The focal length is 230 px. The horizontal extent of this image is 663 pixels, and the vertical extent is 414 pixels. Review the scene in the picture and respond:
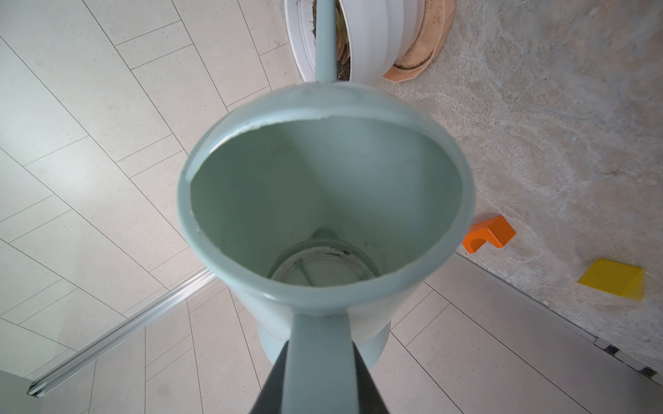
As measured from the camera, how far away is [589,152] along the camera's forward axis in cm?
20.4

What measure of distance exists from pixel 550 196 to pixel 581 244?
58mm

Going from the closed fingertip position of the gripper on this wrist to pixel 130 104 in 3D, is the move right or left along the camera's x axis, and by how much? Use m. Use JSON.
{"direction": "left", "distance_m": 0.383}

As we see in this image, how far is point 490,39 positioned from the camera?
22.1 cm

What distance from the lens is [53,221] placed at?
0.472 m

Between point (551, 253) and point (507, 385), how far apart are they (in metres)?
0.192

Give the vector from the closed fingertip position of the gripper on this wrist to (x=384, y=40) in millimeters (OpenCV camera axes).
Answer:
(60, -213, 131)

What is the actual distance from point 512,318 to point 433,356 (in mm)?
142

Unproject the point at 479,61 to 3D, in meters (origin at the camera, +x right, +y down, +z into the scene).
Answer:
(0.162, -0.151, 0.237)

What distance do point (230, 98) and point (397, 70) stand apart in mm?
397

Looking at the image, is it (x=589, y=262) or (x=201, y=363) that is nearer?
(x=589, y=262)

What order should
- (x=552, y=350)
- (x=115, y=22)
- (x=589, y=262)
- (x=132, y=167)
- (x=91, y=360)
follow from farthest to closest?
(x=91, y=360) → (x=132, y=167) → (x=115, y=22) → (x=552, y=350) → (x=589, y=262)

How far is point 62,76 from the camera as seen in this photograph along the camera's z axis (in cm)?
40.8

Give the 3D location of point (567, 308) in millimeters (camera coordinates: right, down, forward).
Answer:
(313, 108, 294)

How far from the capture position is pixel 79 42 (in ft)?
1.324

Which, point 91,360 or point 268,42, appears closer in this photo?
point 268,42

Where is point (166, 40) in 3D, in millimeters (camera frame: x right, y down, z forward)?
(-307, -328, 456)

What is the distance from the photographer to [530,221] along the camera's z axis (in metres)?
0.277

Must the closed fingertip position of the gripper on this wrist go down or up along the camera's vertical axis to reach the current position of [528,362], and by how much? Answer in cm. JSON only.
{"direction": "down", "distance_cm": 14.8}

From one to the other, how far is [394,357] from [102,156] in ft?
2.210

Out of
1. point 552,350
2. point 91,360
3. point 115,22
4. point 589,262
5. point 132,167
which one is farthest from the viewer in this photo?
point 91,360

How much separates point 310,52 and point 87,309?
73.3cm

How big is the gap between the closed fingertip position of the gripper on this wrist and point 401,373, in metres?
0.365

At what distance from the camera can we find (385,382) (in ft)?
1.240

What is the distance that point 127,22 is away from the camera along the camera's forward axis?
42.2 cm

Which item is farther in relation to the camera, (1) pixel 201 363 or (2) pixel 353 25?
(1) pixel 201 363

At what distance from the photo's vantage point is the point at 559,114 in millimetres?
208
